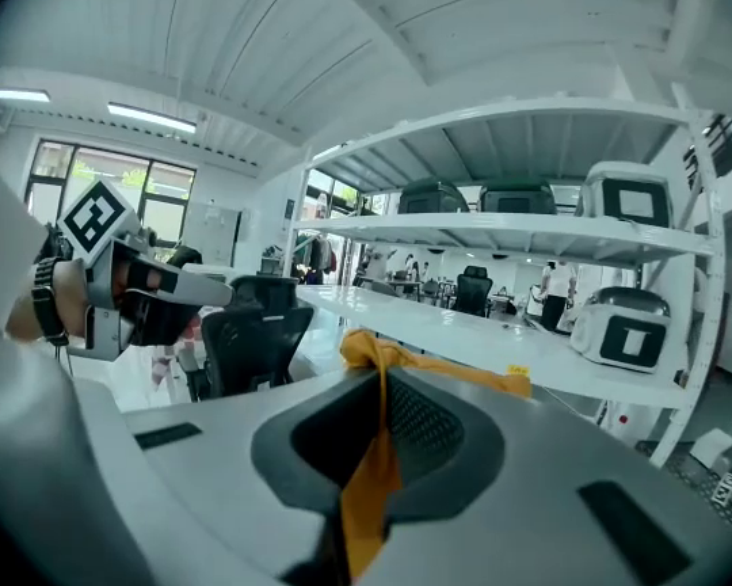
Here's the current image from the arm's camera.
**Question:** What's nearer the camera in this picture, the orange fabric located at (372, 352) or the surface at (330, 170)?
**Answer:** the orange fabric located at (372, 352)

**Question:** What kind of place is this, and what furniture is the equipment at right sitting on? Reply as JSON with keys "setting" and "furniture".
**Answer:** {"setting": "indoor workspace", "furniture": "white shelving unit"}

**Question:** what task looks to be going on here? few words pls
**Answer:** handling an orange cloth

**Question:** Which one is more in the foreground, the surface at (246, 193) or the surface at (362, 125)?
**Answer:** the surface at (362, 125)

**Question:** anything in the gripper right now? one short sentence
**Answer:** The gripper is holding a piece of orange fabric.

